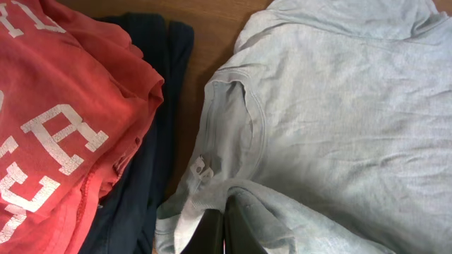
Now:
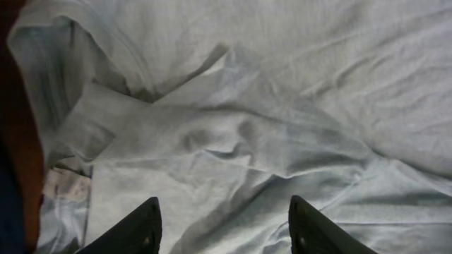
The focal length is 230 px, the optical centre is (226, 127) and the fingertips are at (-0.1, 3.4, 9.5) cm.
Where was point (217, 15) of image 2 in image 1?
[315, 102]
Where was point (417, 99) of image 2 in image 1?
[438, 192]
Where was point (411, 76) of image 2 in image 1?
[435, 175]
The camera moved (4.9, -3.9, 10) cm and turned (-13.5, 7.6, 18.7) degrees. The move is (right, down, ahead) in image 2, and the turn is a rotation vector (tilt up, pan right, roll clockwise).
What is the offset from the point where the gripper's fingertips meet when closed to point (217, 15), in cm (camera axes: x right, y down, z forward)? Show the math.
Match in image 1: (315, 102)
Lens distortion: small
Without the rotation = (315, 102) rotated by (13.5, -7.6, -18.7) degrees = (265, 24)
Disparity in x = 265 − 217 = 48 px
Pixels from centre = 265 − 226 = 39 px
Depth = (focal length × move right − pixels from centre × move ahead) ÷ disparity = (230 × 4.9 − 39 × 10) ÷ 48 = (1127 − 390) ÷ 48 = 737 ÷ 48 = 15.4 cm
Right of the camera = (x − centre x) × depth ÷ focal length = (217 − 226) × 15.4 ÷ 230 = -0.6 cm
Down from the camera = (y − centre y) × depth ÷ focal length = (15 − 127) × 15.4 ÷ 230 = -7.5 cm
Offset = (right, down, depth) − fingertips = (-0.6, -7.5, 15.4) − (-0.1, 3.4, 9.5) = (-0.5, -10.9, 5.9) cm
Between the fingers? no
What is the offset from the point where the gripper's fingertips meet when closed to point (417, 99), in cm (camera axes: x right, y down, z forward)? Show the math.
Match in image 1: (438, 192)
Lens distortion: small
Without the rotation = (438, 192) rotated by (13.5, -7.6, -18.7) degrees = (387, 75)
Disparity in x = 387 − 417 = -30 px
Pixels from centre = 387 − 226 = 161 px
Depth = (focal length × move right − pixels from centre × move ahead) ÷ disparity = (230 × 4.9 − 161 × 10) ÷ (-30) = (1127 − 1610) ÷ (-30) = -483 ÷ (-30) = 16.1 cm
Right of the camera ≈ 13.6 cm
Down from the camera ≈ -2.0 cm
Offset = (right, down, depth) − fingertips = (13.6, -2.0, 16.1) − (-0.1, 3.4, 9.5) = (13.7, -5.4, 6.6) cm
Between the fingers? no
